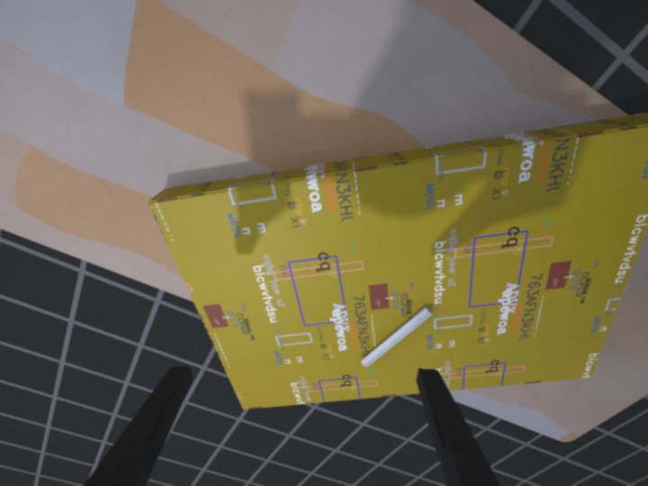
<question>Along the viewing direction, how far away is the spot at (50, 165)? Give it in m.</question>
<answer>0.166 metres</answer>
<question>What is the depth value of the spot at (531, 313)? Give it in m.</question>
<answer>0.186 metres</answer>
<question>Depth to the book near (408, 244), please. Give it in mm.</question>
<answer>164 millimetres</answer>
